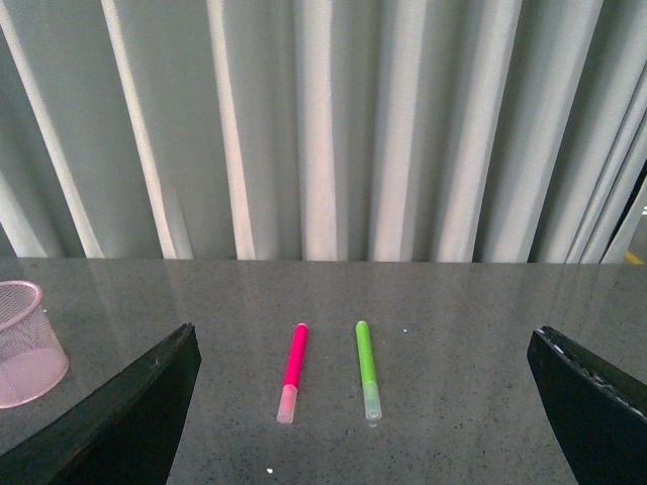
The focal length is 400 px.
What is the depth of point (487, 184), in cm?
62.2
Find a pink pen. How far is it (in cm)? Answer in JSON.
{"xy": [294, 371], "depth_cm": 43.2}
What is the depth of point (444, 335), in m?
0.499
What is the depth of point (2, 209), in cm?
62.4
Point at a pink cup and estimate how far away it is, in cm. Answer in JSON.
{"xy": [29, 345], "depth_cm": 38.9}
